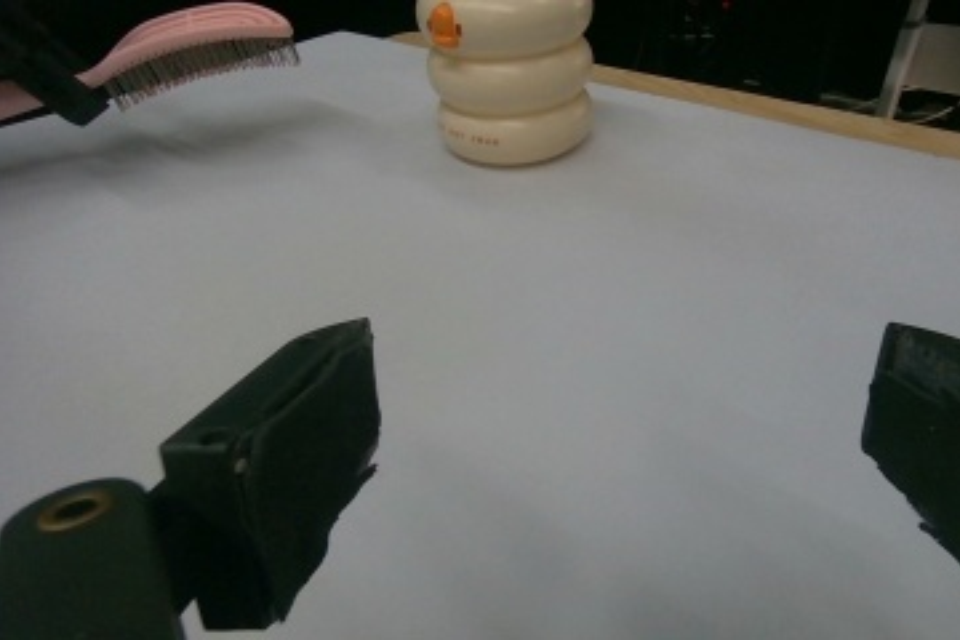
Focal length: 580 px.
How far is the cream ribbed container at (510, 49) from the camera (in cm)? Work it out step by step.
Actual span: about 9.1 cm
Edge pixels: (430, 82), (585, 82)
Span in the image = 585 - 430 = 155 px
Distance = focal length * actual span / span in the image = 580 * 9.1 / 155 = 34.1 cm
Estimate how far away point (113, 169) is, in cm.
38.9
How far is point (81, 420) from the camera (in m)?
0.216
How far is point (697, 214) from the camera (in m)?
0.311
